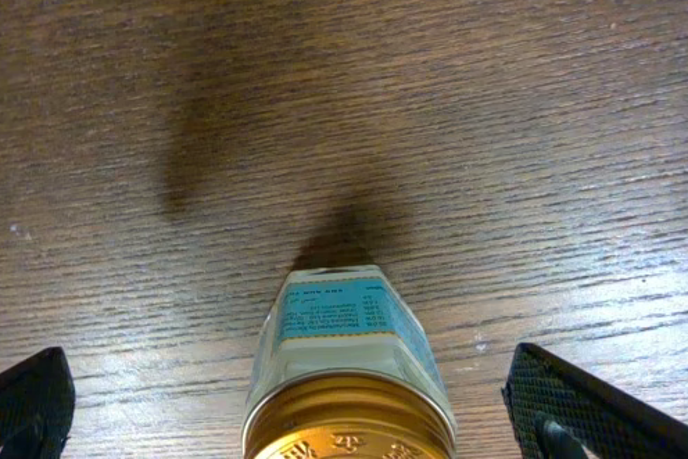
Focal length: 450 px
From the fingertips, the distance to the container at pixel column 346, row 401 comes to 2.0 cm.
